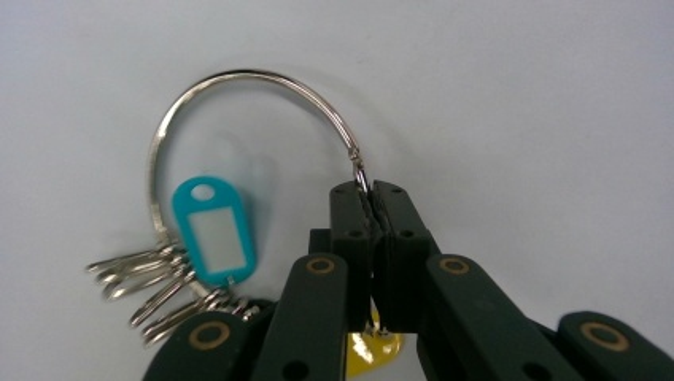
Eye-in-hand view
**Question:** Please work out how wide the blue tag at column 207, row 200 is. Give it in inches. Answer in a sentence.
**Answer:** Measured across, the blue tag at column 207, row 200 comes to 1.0 inches.

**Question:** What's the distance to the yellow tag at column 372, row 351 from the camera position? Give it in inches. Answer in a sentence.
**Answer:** The range from the camera to the yellow tag at column 372, row 351 is 4.1 inches.

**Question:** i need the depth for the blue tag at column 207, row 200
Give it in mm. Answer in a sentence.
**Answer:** The blue tag at column 207, row 200 sits 123 millimeters from the camera.

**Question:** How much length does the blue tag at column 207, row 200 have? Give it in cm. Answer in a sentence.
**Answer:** A ruler laid along the blue tag at column 207, row 200 would read about 4.2 centimeters.

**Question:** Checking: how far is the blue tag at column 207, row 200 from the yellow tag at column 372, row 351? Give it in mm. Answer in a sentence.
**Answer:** The 3D distance between the blue tag at column 207, row 200 and the yellow tag at column 372, row 351 comes to 75 millimeters.

